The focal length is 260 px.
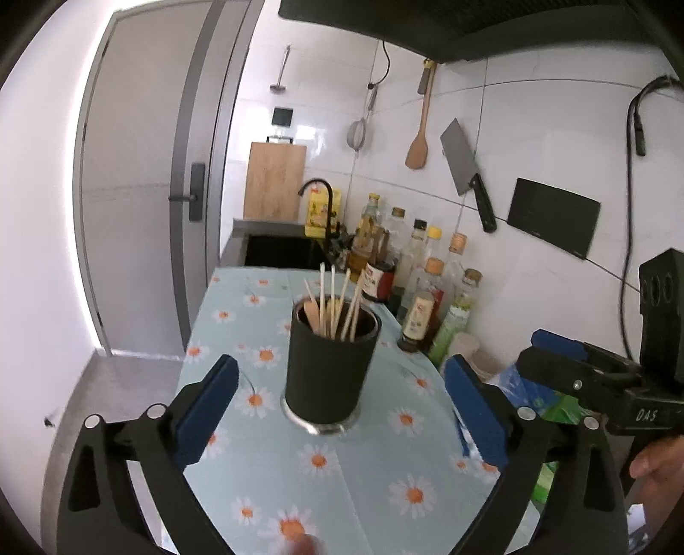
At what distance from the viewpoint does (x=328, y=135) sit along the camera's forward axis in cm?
107.6

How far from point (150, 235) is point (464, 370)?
4.684 feet

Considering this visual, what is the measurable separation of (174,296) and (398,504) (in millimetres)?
1418

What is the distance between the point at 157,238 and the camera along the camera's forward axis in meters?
1.07

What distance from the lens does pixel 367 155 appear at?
1013 millimetres

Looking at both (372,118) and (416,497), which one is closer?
(416,497)

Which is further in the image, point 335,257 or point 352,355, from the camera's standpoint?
point 335,257

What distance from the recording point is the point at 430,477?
0.890 ft

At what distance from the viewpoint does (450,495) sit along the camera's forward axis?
24.2 centimetres

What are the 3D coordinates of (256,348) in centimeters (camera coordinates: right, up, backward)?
(-16.2, -11.6, -46.1)

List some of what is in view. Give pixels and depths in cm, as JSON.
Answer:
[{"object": "worktop", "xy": [364, 478], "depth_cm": 26.7}]

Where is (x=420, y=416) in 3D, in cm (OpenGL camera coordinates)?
(12.4, -21.0, -37.6)

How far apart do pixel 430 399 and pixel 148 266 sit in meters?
1.40

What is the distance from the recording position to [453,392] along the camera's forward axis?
100 millimetres

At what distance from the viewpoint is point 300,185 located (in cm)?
114.0

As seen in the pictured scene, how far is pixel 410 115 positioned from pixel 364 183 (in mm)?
386

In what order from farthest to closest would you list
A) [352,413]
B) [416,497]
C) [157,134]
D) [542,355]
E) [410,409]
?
[157,134]
[410,409]
[352,413]
[416,497]
[542,355]

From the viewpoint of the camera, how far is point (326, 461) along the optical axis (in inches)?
11.19
